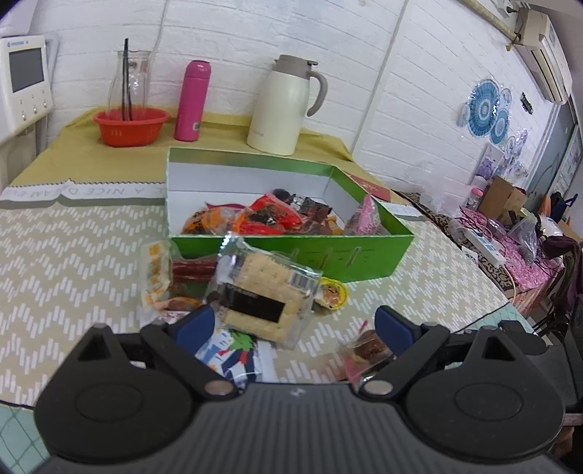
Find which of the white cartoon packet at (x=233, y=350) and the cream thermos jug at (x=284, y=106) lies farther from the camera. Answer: The cream thermos jug.
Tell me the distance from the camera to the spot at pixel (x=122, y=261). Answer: 23.0 cm.
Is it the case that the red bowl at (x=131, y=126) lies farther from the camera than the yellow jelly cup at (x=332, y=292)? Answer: Yes.
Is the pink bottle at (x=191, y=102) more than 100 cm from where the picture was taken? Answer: No.
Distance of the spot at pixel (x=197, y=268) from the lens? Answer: 18.9 cm.
